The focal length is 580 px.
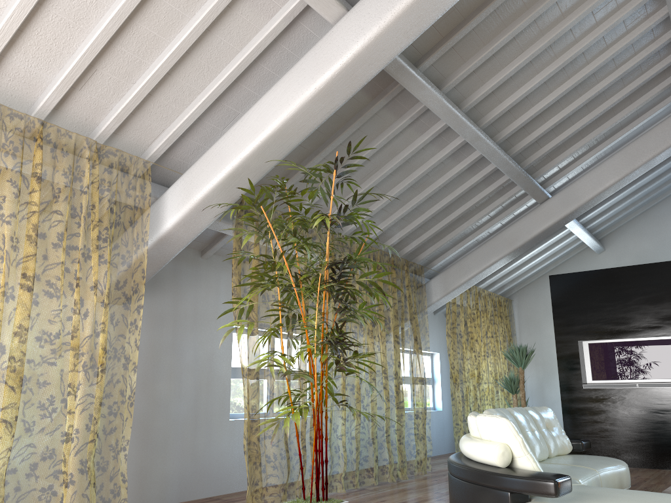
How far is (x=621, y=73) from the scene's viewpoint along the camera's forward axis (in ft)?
19.0

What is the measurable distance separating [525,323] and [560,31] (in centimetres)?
631

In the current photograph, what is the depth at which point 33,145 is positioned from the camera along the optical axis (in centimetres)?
941

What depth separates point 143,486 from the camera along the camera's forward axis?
482 cm

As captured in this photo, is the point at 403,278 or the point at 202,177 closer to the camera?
the point at 202,177

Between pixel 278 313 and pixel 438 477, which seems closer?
pixel 438 477

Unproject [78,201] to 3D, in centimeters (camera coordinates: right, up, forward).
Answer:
(-421, 82, 952)

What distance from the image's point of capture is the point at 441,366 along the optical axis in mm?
9695

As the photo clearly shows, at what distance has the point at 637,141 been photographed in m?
6.63

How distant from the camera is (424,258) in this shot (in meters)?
7.69

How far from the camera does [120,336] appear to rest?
29.5 ft

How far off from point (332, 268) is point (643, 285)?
581 cm

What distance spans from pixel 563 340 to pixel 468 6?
540cm

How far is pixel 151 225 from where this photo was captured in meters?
4.39

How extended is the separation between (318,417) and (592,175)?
4.93m

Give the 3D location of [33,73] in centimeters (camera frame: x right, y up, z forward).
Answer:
(-181, 107, 350)

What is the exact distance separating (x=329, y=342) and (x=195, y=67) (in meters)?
2.03

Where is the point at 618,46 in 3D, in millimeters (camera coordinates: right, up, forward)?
(2649, 1919, 5445)

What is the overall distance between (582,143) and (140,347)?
17.4 ft

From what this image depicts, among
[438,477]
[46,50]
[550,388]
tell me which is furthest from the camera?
[550,388]

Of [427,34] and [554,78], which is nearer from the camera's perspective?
[427,34]

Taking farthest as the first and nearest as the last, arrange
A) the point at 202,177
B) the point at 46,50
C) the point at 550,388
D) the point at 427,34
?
the point at 550,388 → the point at 427,34 → the point at 202,177 → the point at 46,50

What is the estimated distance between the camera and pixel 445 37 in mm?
4531
